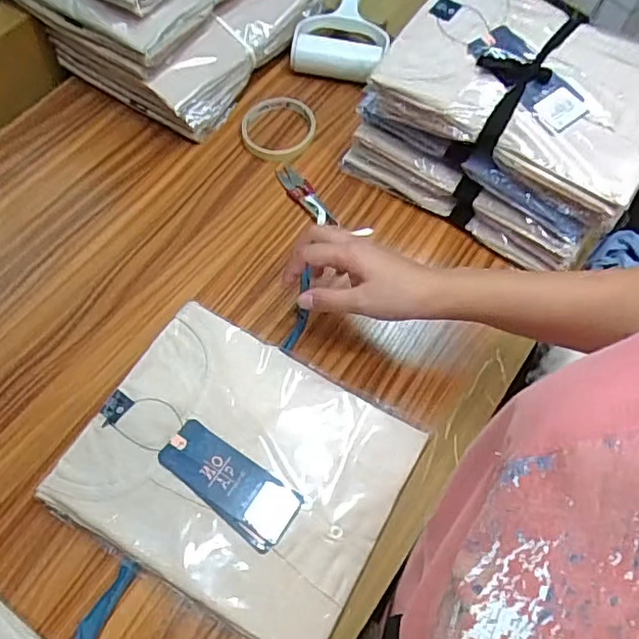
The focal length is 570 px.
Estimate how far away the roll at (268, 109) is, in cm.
64.7
